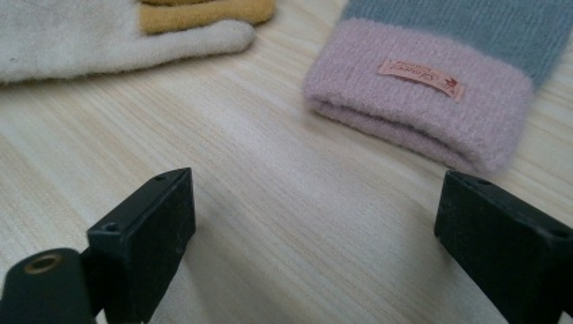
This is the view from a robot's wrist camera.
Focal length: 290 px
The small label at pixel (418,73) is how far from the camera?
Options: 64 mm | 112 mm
112 mm
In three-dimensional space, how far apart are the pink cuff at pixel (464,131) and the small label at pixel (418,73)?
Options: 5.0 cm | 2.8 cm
2.8 cm
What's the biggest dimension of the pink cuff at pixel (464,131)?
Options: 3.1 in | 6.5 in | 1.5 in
3.1 in
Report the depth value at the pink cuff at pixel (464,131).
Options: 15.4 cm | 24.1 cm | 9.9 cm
9.9 cm
